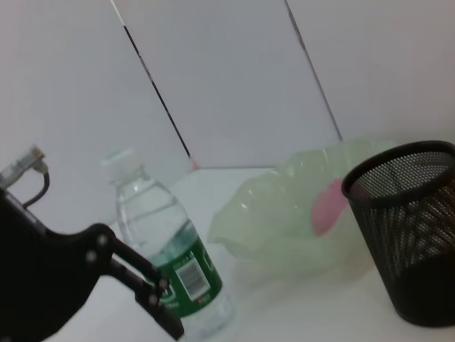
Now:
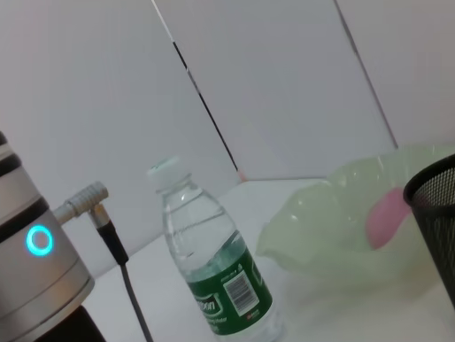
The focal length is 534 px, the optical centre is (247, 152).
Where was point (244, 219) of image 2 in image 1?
[196, 207]
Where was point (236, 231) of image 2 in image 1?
[188, 220]
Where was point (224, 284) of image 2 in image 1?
[176, 271]
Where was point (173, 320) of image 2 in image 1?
[126, 305]
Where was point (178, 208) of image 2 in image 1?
[131, 198]
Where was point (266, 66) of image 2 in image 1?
[218, 58]
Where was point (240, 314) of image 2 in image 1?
[192, 298]
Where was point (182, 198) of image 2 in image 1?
[135, 188]
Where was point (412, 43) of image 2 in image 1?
[356, 42]
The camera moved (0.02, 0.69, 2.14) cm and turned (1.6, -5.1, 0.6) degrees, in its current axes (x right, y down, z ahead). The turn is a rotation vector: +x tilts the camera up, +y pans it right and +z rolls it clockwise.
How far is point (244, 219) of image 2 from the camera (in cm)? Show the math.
Match in image 1: (196, 207)
Lens distortion: small
With the camera's turn undone = (196, 207) rotated by (-1.6, 5.1, -0.6) degrees = (244, 222)
Disparity in y = 222 − 219 = 3 px, too small to triangulate
Depth by eye ≈ 79.3 cm
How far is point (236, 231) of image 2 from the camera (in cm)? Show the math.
Match in image 1: (188, 220)
Lens distortion: small
With the camera's turn undone = (188, 220) rotated by (-1.6, 5.1, -0.6) degrees = (236, 235)
Disparity in y = 235 − 231 = 4 px, too small to triangulate
Depth by eye ≈ 45.5 cm
